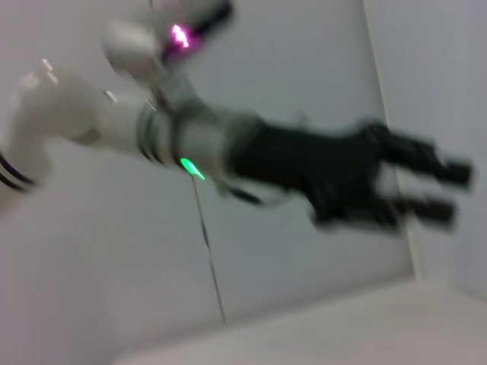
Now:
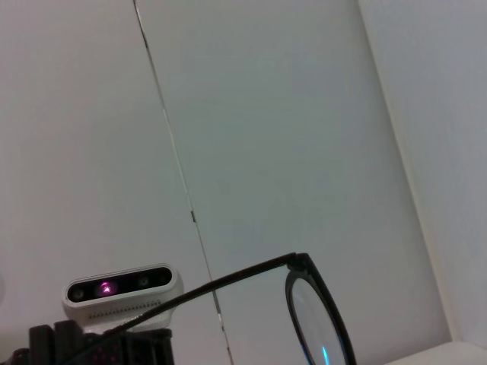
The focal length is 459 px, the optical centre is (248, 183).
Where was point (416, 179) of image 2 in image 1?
[392, 119]
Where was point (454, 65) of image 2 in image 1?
[436, 11]
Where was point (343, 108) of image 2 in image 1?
[330, 47]
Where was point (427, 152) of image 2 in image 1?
[404, 94]
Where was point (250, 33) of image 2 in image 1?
out of view
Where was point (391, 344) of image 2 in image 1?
[356, 267]
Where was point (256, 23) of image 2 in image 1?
out of view
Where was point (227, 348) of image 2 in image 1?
[209, 264]
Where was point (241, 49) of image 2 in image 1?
out of view
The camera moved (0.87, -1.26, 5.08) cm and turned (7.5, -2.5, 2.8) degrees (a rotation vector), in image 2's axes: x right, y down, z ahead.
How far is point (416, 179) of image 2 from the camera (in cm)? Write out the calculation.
In image 1: (392, 119)
Lens distortion: small
With the camera's turn undone = (392, 119) rotated by (-7.5, 2.5, -2.8) degrees = (411, 172)
Shift in y = 172 − 179 = -7 px, too small to triangulate
Depth by eye ≈ 76.1 cm
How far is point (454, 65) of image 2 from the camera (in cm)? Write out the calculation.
In image 1: (436, 11)
Lens distortion: small
With the camera's turn undone = (436, 11) rotated by (-7.5, 2.5, -2.8) degrees = (445, 65)
Shift in x = 445 − 454 = -9 px, too small to triangulate
Depth by eye ≈ 63.0 cm
